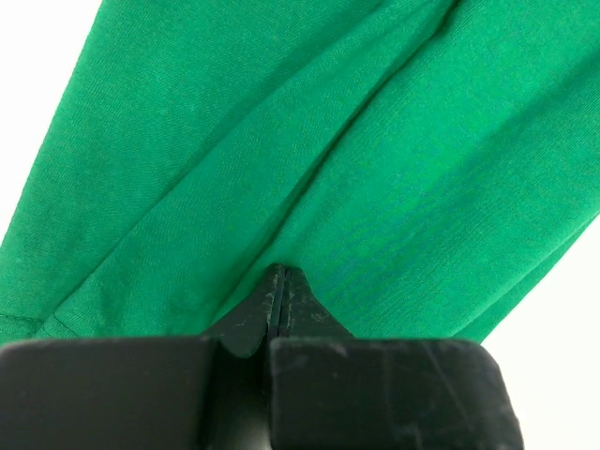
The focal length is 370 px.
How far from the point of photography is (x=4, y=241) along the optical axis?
0.410 ft

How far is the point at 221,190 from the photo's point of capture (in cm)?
12.6

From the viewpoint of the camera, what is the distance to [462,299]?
146mm

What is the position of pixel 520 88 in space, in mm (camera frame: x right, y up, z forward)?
(79, 51, 132)

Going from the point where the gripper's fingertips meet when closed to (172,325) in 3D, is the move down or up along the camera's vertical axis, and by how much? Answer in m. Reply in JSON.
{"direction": "down", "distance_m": 0.021}

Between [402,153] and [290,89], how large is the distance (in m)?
0.046

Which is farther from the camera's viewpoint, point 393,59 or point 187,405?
point 393,59

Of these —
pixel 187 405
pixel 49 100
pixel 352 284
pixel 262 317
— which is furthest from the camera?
pixel 352 284

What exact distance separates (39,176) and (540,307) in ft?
0.729

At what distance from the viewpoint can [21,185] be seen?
124 millimetres

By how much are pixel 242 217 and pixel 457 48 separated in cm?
9.5

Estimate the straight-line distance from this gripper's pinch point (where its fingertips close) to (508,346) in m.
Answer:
0.127

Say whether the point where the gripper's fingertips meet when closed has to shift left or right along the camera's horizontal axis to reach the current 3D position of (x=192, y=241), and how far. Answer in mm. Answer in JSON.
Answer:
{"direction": "left", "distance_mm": 33}

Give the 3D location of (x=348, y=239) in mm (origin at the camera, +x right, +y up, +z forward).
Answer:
(17, -3, 140)

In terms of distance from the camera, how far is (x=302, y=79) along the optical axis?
0.121 m

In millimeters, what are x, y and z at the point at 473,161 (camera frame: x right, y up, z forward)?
(65, 26, 138)

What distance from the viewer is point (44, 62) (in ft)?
0.367

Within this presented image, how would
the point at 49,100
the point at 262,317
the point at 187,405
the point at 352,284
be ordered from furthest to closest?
the point at 352,284 > the point at 49,100 > the point at 262,317 > the point at 187,405

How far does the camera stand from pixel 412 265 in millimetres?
144

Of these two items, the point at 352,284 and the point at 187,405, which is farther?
the point at 352,284

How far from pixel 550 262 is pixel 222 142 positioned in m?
0.147

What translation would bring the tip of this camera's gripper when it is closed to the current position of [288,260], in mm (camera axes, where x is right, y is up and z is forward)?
(0, 5, -10)

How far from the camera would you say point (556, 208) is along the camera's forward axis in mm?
139

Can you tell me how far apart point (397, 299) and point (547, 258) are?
7.0cm

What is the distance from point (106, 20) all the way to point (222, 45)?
34mm

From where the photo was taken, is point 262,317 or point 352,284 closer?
point 262,317

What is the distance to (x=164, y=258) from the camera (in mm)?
130
